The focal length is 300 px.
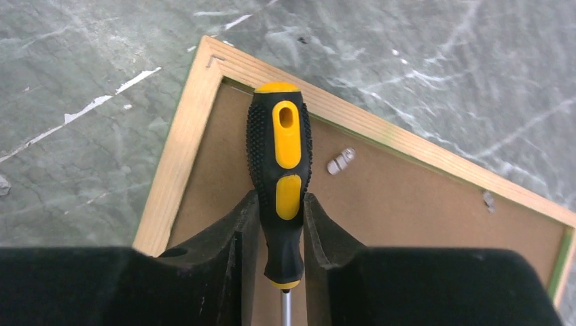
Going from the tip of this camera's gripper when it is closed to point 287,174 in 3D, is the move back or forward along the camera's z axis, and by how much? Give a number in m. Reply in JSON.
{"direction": "back", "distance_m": 0.020}

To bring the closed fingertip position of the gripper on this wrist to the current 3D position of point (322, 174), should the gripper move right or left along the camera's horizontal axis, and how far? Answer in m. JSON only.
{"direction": "right", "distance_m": 0.024}

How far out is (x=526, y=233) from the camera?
301 mm

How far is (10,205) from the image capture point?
0.430ft

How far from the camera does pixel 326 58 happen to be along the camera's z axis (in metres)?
0.189

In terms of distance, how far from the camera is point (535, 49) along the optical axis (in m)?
0.284

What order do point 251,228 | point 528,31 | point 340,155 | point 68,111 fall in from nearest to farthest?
point 251,228 → point 68,111 → point 340,155 → point 528,31

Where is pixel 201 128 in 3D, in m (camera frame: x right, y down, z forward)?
(-0.045, -0.016, 0.143)

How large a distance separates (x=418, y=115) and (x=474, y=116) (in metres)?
0.067

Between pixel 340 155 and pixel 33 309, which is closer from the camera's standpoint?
pixel 33 309

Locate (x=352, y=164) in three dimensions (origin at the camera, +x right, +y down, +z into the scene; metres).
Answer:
(0.038, 0.002, 0.193)

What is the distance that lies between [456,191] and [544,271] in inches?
7.53

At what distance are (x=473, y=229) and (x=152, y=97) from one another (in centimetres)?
27.3

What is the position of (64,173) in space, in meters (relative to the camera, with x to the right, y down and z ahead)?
(-0.108, 0.006, 0.138)

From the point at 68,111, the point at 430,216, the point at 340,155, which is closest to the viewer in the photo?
the point at 68,111

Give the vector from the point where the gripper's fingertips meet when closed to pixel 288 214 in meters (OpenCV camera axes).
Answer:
(0.003, 0.006, -0.013)

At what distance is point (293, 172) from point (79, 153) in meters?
0.103

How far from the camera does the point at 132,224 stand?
0.153 m

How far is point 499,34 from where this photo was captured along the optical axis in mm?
259

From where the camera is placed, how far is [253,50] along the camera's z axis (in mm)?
169

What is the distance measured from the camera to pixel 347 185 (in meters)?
0.193

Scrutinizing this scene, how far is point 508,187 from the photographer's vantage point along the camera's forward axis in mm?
271

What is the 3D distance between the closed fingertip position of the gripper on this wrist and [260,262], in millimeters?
47

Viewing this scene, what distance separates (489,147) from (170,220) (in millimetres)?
277

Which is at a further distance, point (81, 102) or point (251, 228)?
point (81, 102)

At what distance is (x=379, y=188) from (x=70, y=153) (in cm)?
18.0
